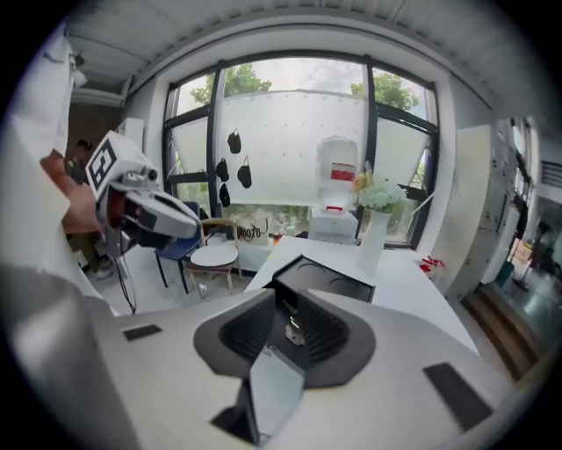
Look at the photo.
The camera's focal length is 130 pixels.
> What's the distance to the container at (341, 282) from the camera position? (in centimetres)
32.3
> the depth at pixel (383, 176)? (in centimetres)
127.7
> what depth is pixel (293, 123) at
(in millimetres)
1186
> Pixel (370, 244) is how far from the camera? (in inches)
17.5
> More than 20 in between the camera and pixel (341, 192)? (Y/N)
Y
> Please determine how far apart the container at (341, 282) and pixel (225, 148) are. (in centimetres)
170.2
